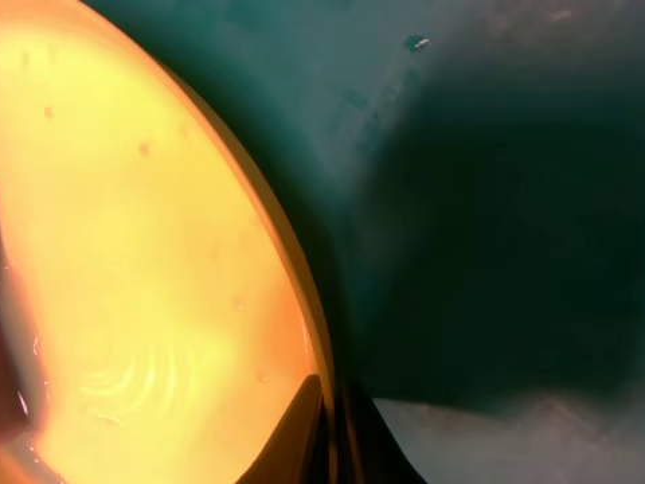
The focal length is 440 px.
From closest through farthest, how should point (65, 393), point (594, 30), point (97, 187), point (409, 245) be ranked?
point (594, 30)
point (409, 245)
point (97, 187)
point (65, 393)

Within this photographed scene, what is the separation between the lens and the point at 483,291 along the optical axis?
0.09 metres

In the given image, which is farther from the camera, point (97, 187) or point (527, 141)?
point (97, 187)

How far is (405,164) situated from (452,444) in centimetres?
6.4

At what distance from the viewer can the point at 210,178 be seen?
0.10 meters

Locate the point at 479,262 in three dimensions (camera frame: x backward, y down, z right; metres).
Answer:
(-0.086, 0.004, 0.031)

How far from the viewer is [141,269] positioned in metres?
0.12

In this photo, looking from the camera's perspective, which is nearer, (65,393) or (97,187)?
(97,187)

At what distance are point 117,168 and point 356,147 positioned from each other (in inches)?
2.49

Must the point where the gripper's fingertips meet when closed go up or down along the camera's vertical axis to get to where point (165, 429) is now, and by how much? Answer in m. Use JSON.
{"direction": "down", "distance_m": 0.022}

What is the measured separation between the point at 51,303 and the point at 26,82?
65 millimetres

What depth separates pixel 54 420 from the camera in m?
0.15

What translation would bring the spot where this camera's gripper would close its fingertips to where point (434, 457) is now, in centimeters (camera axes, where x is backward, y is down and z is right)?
(-0.6, 1.6, 2.4)

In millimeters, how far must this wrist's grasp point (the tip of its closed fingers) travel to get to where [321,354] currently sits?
11

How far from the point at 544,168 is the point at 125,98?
94 millimetres

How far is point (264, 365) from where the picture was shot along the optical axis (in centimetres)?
11.0

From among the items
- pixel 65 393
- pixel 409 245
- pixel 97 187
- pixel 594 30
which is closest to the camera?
pixel 594 30

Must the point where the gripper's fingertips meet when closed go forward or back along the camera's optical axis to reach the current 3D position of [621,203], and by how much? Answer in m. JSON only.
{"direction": "back", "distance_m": 0.020}

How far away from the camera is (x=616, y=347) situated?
0.08m

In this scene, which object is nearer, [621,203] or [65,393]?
[621,203]

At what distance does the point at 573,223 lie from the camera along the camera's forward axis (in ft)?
0.26

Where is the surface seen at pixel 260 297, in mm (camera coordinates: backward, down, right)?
(-106, 13, -15)

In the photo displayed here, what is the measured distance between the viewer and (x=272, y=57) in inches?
3.61

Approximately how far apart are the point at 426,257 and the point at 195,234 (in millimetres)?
56

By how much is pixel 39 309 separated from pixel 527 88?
0.15m

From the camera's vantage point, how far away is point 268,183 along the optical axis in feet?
0.33

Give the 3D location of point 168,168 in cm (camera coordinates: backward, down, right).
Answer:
(-10.6, -1.8, -3.7)
